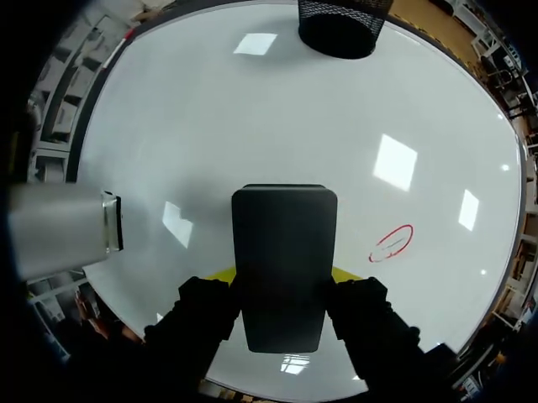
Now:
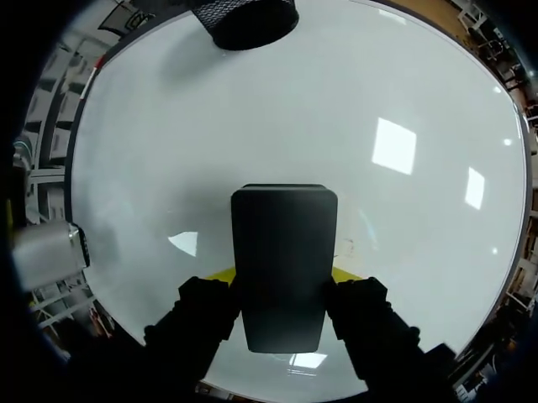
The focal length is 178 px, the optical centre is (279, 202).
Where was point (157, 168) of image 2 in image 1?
[237, 144]
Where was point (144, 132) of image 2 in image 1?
[216, 104]
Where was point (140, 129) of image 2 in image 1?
[210, 100]
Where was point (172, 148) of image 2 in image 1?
[261, 127]
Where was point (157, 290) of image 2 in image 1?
hidden
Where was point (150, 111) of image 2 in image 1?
[227, 84]
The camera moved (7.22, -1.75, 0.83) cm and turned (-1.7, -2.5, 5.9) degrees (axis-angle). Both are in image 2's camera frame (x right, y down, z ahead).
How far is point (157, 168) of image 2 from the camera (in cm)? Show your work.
Same point in image 1: (237, 144)
Lens distortion: too large to triangulate
Estimated depth ≈ 12.5 cm
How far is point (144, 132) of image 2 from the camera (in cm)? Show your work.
Same point in image 1: (216, 104)
Lens distortion: too large to triangulate
Estimated depth ≈ 12.5 cm
